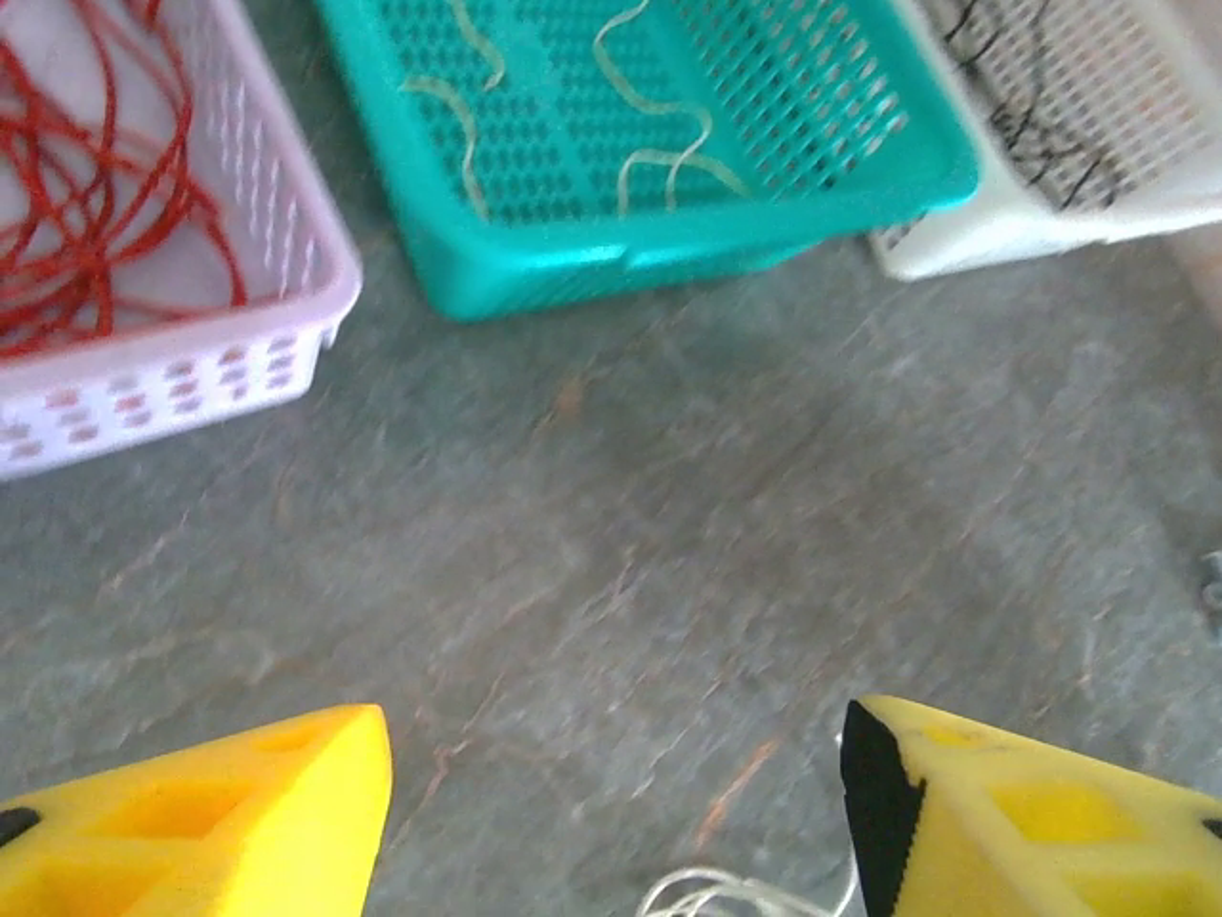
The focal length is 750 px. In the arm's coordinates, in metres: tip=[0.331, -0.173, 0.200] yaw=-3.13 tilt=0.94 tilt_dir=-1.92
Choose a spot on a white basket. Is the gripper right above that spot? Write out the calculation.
White basket: at (73, 390)
Going straight down, the gripper lands at: (381, 768)
Gap right in the picture ≈ -0.094 m
Gap up in the picture ≈ 0.084 m
Picture right, in the arm's axes = (cos(yaw), sin(yaw)) = (cos(-3.13), sin(-3.13)) = (-1.000, -0.012)
Picture up, in the arm's axes = (-sin(yaw), cos(yaw)) = (0.012, -1.000)
Move = gap right · picture right + gap up · picture up = -0.094 · (-1.000, -0.012) + 0.084 · (0.012, -1.000) = (0.095, -0.083) m
New position = tip + move = (0.331, -0.173) + (0.095, -0.083) = (0.426, -0.256) m
Length of the move = √(0.095² + (-0.083)²) = 0.126 m
Lined up (within 0.02 m)? 0.126 ≥ 0.02, so no
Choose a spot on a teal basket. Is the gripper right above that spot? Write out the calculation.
Teal basket: at (837, 138)
Going straight down, the gripper lands at: (381, 768)
Gap right in the picture ≈ 0.176 m
Gap up in the picture ≈ 0.284 m
Picture right, in the arm's axes = (cos(yaw), sin(yaw)) = (cos(-3.13), sin(-3.13)) = (-1.000, -0.012)
Picture up, in the arm's axes = (-sin(yaw), cos(yaw)) = (0.012, -1.000)
Move = gap right · picture right + gap up · picture up = 0.176 · (-1.000, -0.012) + 0.284 · (0.012, -1.000) = (-0.173, -0.286) m
New position = tip + move = (0.331, -0.173) + (-0.173, -0.286) = (0.158, -0.459) m
Length of the move = √((-0.173)² + (-0.286)²) = 0.334 m
Lined up (within 0.02 m)? 0.334 ≥ 0.02, so no
